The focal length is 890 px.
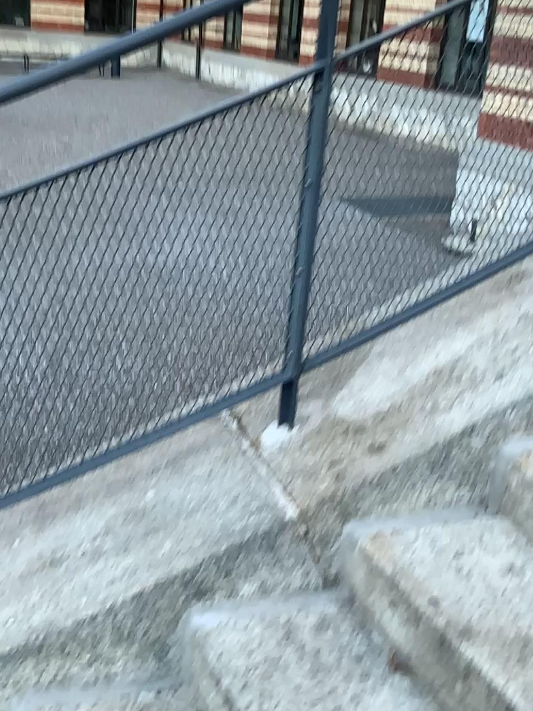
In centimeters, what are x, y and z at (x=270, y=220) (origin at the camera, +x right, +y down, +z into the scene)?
(1, -28, 181)

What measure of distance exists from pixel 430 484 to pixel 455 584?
24cm

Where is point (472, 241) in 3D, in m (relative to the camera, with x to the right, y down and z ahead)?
(0.47, -0.26, 2.02)

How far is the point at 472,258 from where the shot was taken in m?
2.05

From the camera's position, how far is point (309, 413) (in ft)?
6.68

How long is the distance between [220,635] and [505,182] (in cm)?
114

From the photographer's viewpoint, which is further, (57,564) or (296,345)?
(296,345)

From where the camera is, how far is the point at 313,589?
177 centimetres

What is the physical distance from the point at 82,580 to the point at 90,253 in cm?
64

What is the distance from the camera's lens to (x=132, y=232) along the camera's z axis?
5.69 ft

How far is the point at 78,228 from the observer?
1.70 m

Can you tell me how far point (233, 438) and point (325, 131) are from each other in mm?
719

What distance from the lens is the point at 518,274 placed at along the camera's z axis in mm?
2243

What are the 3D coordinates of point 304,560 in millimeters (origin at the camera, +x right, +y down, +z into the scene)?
(74, 399, 1783)

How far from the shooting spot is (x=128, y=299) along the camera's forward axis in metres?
1.78

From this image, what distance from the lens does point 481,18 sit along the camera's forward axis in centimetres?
180

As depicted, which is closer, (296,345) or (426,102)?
(426,102)

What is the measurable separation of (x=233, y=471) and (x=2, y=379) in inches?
20.4

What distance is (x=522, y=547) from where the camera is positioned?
174 cm

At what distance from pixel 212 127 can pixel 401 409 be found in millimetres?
702
